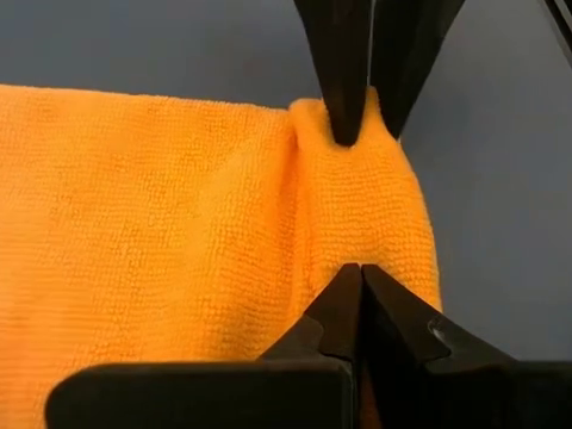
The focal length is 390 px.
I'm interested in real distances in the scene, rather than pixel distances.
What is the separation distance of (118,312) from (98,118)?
0.239ft

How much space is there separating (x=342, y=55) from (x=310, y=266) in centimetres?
6.1

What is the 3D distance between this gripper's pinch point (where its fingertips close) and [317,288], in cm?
1.2

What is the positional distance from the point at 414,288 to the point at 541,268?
0.239 feet

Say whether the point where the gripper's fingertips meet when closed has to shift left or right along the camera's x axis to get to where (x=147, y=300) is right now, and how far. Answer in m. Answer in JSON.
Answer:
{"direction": "left", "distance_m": 0.061}

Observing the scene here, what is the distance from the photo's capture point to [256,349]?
11.1 cm

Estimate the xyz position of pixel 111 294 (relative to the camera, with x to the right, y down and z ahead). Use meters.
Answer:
(-0.051, 0.024, 0.118)

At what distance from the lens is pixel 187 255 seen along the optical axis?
12.3 centimetres

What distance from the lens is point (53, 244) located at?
12.5 cm

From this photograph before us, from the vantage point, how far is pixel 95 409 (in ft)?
0.127

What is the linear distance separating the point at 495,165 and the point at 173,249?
0.438ft

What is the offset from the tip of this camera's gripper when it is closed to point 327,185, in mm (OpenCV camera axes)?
(-8, -29, 12)

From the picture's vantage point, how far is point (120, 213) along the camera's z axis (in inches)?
5.15

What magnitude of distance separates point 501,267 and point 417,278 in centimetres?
5.7

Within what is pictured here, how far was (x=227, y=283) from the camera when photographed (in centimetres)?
11.5

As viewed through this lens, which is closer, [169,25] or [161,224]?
[161,224]

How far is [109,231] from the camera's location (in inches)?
5.01

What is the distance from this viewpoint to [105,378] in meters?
0.037

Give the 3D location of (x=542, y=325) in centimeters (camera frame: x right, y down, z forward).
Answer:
(9.1, 4.0, 12.8)

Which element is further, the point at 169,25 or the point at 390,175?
the point at 169,25

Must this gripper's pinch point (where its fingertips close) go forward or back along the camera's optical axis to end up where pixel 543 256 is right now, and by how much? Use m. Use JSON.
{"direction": "forward", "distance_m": 0.032}

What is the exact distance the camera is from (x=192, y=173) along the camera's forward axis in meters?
0.140

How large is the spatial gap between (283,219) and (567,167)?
13.2 centimetres

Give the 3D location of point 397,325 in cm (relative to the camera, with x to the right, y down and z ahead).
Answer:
(2.0, 2.0, 6.9)
